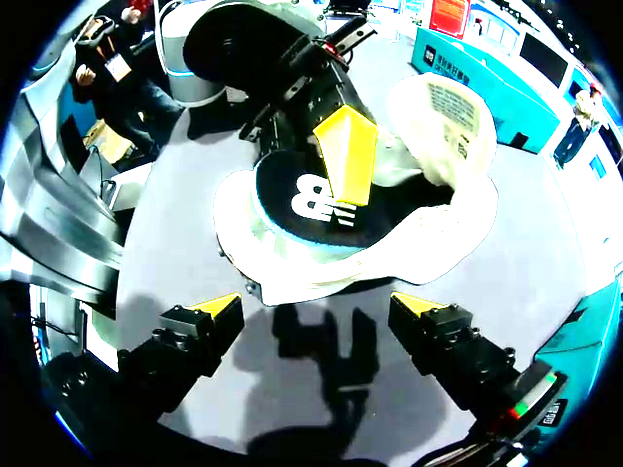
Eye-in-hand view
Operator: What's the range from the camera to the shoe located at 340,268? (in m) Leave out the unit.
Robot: 0.116
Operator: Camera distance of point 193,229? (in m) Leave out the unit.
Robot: 0.229
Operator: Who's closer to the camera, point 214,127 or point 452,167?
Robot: point 452,167
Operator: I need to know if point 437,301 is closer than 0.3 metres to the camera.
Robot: yes
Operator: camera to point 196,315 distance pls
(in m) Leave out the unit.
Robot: 0.066
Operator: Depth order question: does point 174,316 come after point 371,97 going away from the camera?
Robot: no
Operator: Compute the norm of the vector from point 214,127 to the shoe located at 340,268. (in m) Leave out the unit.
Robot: 0.351
